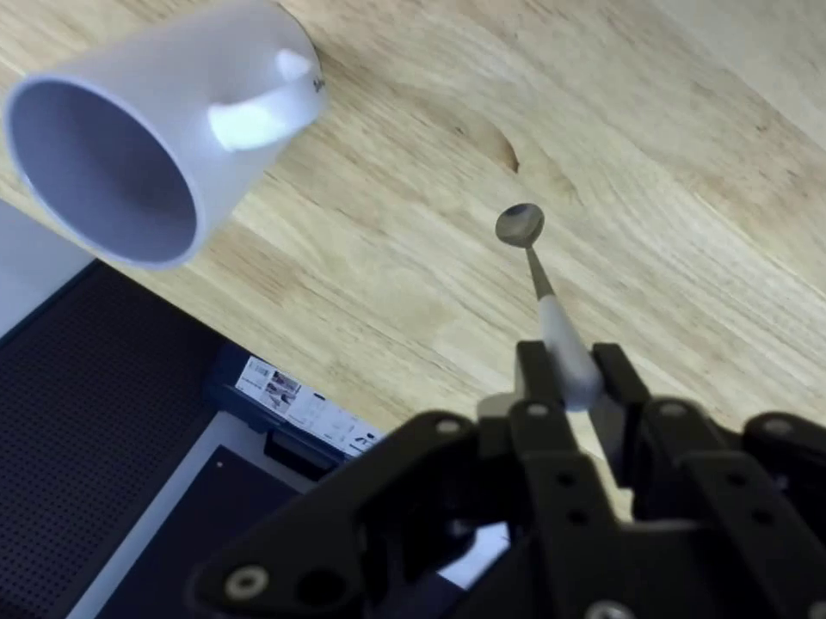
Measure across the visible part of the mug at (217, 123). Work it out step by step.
True span ≈ 12.4 cm
Endpoints: (37, 197), (322, 81)
Apparent span = √((322 − 37)² + (197 − 81)²) = 308 px
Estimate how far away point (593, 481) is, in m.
0.097
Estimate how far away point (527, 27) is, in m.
0.290
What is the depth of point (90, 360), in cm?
99.0
